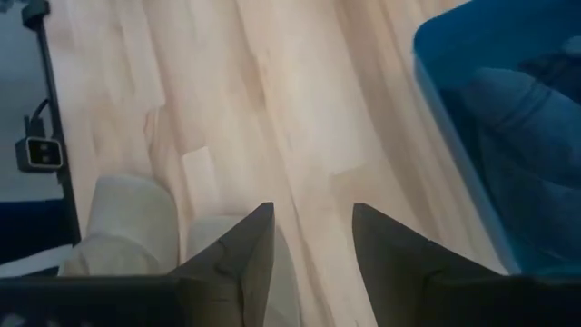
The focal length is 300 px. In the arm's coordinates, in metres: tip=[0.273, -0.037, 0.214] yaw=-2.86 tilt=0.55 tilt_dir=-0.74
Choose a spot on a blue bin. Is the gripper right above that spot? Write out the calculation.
Blue bin: pixel (495, 33)
Spot straight below the gripper: (361, 202)
Gap right in the image ≈ 0.137 m
Gap up in the image ≈ 0.170 m
Image right, in the arm's axes = (cos(yaw), sin(yaw)) = (cos(-2.86), sin(-2.86)) = (-0.961, -0.278)
Image up, in the arm's axes = (-sin(yaw), cos(yaw)) = (0.278, -0.961)
Move = gap right × image right + gap up × image up = 0.137 × (-0.961, -0.278) + 0.170 × (0.278, -0.961) = (-0.084, -0.201) m
New position = tip + move = (0.273, -0.037) + (-0.084, -0.201) = (0.189, -0.238) m
Length of the move = √((-0.084)² + (-0.201)²) = 0.218 m
Lined up (within 0.02 m)? 0.218 ≥ 0.02, so no
